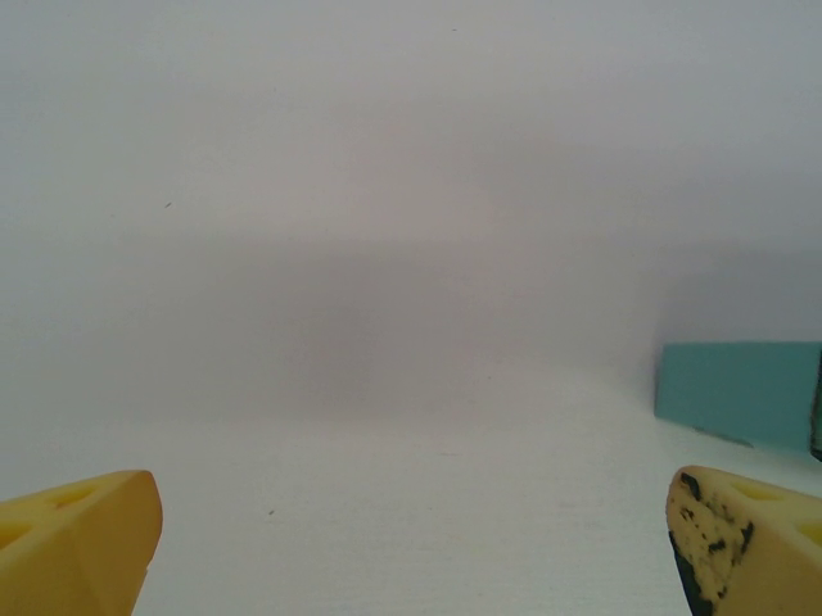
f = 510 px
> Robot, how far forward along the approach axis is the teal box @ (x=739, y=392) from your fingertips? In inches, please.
4.3
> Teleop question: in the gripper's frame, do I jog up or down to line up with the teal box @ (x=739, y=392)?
down
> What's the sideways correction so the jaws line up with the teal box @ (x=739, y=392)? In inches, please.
right by 5.5
